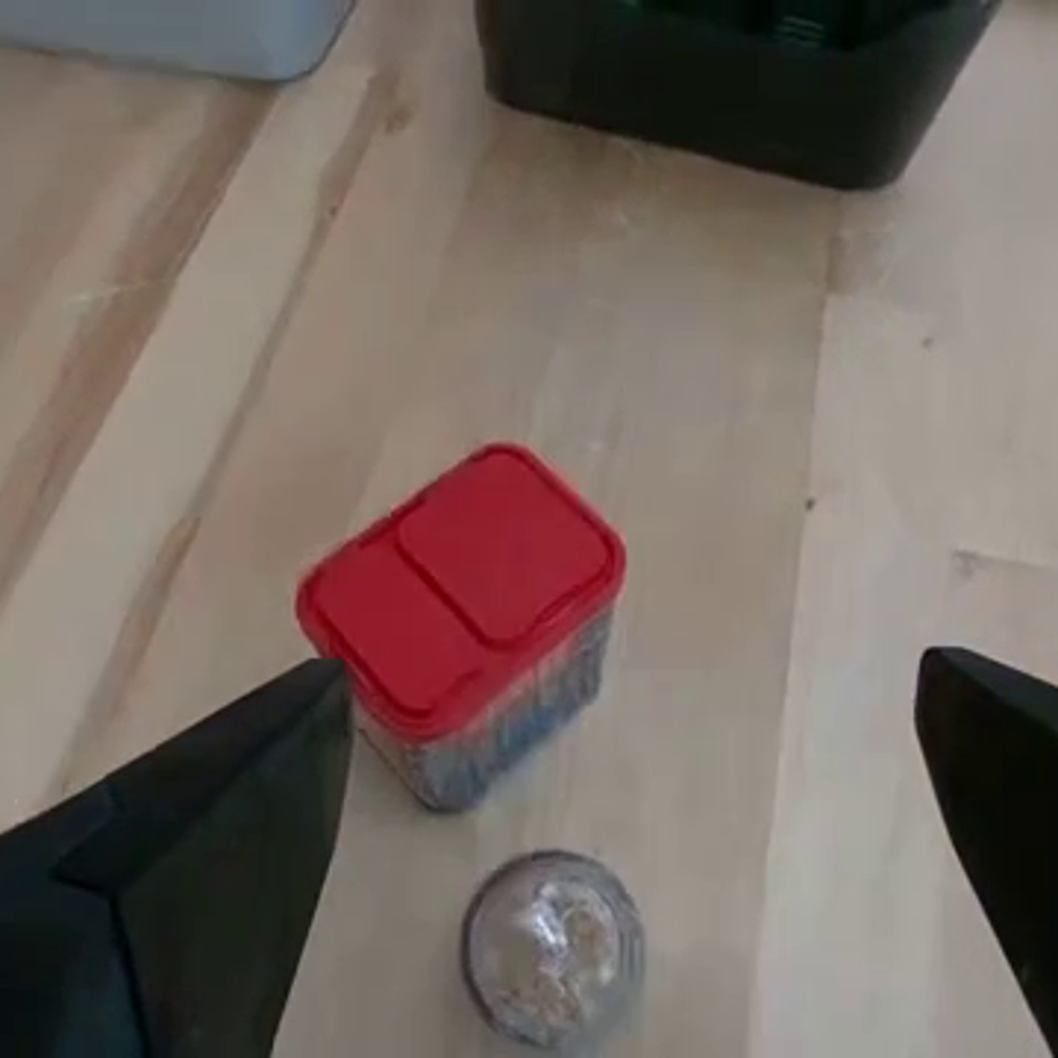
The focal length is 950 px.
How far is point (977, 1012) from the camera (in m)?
0.237
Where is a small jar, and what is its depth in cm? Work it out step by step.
Position in the image: (553, 947)
Edges: (462, 953), (645, 953)
Size in the image = 645 - 462 = 183 px
Physical size ≈ 3.7 cm
Depth = focal length × physical size / size in the image = 950 × 3.7 / 183 = 19.2 cm
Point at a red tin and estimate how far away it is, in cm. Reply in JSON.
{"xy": [462, 621], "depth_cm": 19.9}
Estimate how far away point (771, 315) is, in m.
0.343
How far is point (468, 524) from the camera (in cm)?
20.9
